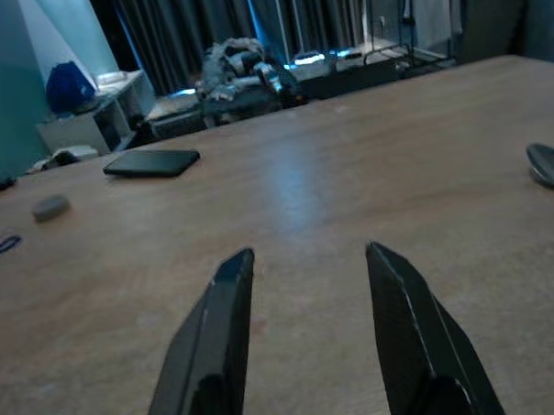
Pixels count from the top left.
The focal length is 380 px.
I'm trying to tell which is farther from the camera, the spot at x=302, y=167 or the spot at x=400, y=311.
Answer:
The spot at x=302, y=167.
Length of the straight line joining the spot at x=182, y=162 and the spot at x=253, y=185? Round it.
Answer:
Approx. 0.15 metres.
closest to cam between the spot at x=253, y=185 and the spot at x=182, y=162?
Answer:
The spot at x=253, y=185.
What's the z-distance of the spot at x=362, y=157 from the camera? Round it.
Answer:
Approx. 0.46 metres.
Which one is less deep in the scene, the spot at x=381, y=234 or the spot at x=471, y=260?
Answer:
The spot at x=471, y=260.
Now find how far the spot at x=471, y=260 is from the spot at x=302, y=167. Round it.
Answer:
Approx. 0.25 metres.
